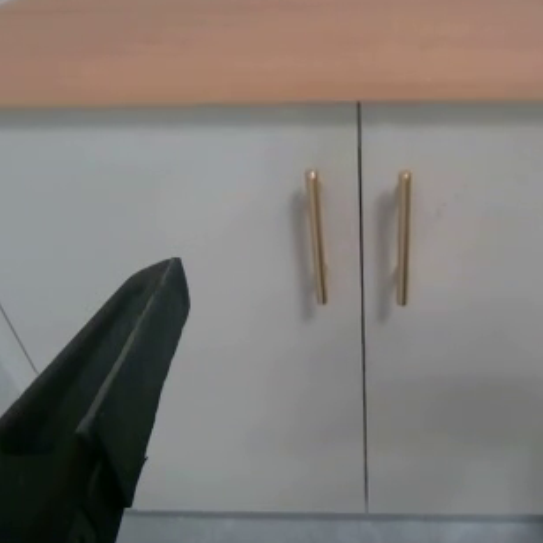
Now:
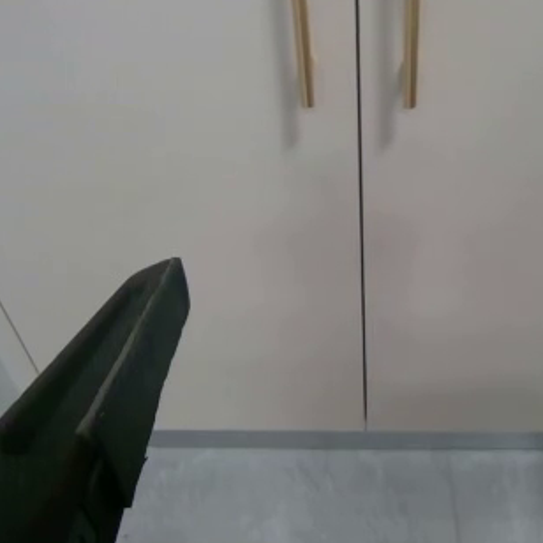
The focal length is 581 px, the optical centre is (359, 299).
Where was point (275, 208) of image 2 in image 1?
[294, 359]
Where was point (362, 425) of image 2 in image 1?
[363, 506]
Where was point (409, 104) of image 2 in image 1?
[402, 302]
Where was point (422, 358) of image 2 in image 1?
[414, 461]
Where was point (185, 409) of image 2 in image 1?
[213, 496]
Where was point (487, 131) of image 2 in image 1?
[464, 311]
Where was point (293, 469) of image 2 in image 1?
[303, 537]
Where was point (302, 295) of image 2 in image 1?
[314, 417]
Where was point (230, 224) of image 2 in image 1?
[256, 369]
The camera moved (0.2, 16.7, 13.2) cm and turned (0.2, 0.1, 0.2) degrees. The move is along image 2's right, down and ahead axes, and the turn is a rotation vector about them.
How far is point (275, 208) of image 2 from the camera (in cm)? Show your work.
In image 1: (294, 359)
Lens distortion: small
Corrected for the turn = (294, 359) rotated by (-0.2, -0.1, -0.2) degrees = (293, 361)
Shift in y = 361 − 208 = 153 px
Pixels from centre = 361 − 299 = 62 px
Depth = (focal length × move down − pixels from centre × move ahead) / shift = (581 × 16.7 − 62 × 13.2) / 153 = (9702.7 − 818.4) / 153 = 8884.3 / 153 = 58.1 cm
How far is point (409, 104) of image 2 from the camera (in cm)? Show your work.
In image 1: (402, 302)
Lens distortion: small
Corrected for the turn = (402, 302) rotated by (-0.2, -0.1, -0.2) degrees = (401, 304)
Shift in y = 304 − 104 = 200 px
Pixels from centre = 304 − 299 = 5 px
Depth = (focal length × move down − pixels from centre × move ahead) / shift = (581 × 16.7 − 5 × 13.2) / 200 = (9702.7 − 66) / 200 = 9636.7 / 200 = 48.2 cm
